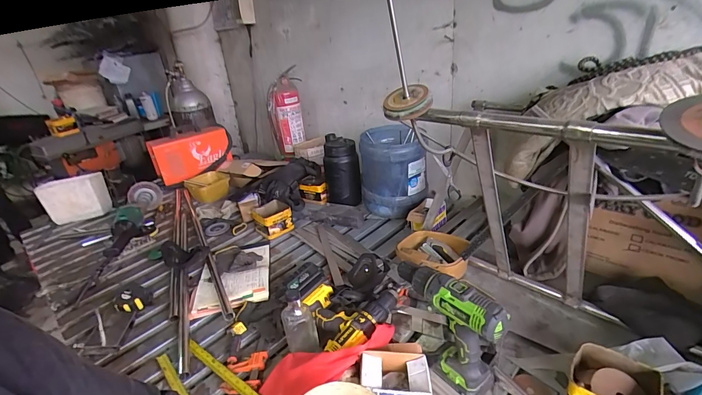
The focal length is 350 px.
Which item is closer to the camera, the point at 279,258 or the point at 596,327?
the point at 596,327

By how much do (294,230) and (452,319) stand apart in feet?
2.442

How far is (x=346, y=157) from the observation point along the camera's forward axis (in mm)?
1267

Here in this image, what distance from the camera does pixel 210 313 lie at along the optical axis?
3.028ft

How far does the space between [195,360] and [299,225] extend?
0.624 meters

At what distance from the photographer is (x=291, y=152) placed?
167.1 cm

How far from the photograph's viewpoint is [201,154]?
1.775 metres

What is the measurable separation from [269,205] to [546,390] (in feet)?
3.229

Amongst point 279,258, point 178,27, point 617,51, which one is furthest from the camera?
point 178,27

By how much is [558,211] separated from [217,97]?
2104 millimetres

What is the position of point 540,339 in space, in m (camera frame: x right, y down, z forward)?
(0.408, 0.306, 0.744)

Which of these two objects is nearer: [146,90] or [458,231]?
[458,231]

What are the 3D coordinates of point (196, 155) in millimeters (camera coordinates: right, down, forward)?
(-800, -215, 1785)

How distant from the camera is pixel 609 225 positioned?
2.675ft

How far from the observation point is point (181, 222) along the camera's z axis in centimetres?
144.3

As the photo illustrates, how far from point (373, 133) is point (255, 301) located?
28.96 inches

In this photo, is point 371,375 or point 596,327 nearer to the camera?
point 371,375

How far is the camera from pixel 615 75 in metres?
0.730

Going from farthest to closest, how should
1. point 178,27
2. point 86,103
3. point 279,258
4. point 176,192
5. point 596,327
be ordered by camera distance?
1. point 86,103
2. point 178,27
3. point 176,192
4. point 279,258
5. point 596,327

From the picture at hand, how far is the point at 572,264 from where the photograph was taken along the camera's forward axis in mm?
699

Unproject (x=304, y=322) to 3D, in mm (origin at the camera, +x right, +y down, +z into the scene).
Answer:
(-98, 263, 727)

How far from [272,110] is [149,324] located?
1033mm

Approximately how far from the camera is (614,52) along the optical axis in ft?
2.859
